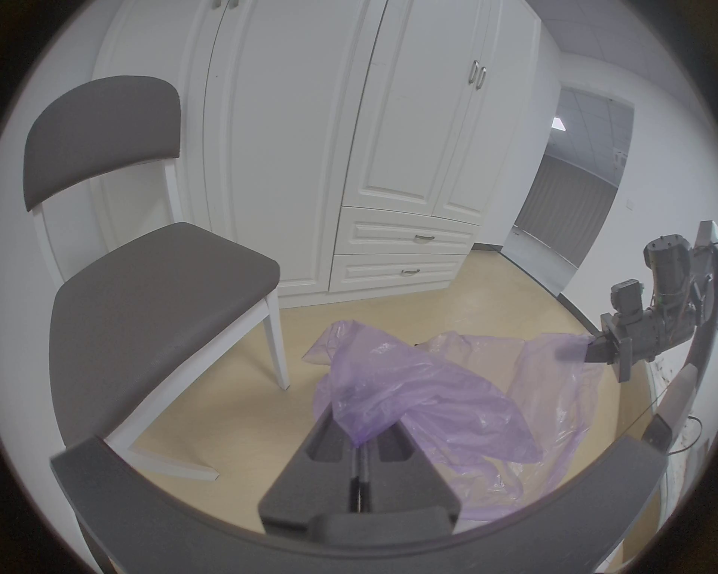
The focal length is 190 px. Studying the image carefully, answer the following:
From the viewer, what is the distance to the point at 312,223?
59.9cm

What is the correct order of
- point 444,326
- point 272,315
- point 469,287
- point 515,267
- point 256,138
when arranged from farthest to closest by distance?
point 515,267 > point 469,287 > point 444,326 > point 256,138 > point 272,315

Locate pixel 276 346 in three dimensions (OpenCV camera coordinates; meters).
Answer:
(-0.180, 0.129, 0.397)

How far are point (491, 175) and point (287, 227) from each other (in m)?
0.927

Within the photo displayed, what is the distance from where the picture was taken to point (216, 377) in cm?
49.9

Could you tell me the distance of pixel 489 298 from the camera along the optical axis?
1227 mm

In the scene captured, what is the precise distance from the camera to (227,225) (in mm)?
491

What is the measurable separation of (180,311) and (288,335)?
1.797 ft

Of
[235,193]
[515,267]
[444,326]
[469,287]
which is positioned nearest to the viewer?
[235,193]

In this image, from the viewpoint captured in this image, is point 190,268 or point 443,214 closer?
point 190,268

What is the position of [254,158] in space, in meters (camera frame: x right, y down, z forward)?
(-0.273, -0.339, 0.409)

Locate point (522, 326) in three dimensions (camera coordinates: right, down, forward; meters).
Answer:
(1.095, 0.259, 1.038)

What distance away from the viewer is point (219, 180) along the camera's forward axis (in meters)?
0.404

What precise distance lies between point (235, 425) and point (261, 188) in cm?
66.8

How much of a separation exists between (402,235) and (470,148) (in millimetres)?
464

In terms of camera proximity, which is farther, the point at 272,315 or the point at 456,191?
the point at 456,191

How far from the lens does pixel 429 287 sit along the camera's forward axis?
3.597 ft

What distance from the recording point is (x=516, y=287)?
150.4 cm

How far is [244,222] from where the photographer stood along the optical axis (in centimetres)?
50.9

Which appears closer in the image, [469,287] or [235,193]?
[235,193]

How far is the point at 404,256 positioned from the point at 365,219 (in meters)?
0.275

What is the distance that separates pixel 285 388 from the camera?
525mm

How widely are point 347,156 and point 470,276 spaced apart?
1.342m
